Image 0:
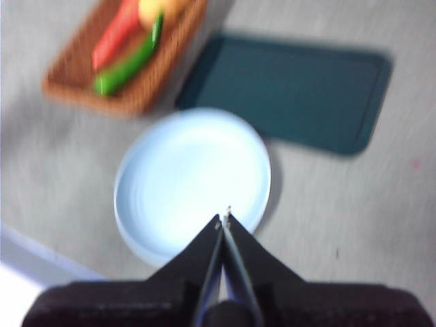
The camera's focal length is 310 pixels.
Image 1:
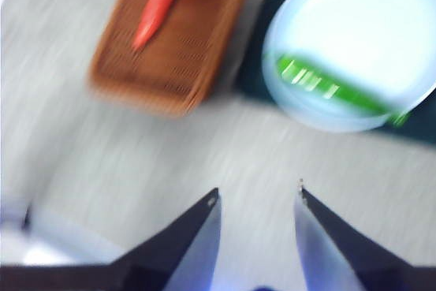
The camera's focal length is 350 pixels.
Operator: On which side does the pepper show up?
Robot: right
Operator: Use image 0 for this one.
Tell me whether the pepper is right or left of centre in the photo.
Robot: left
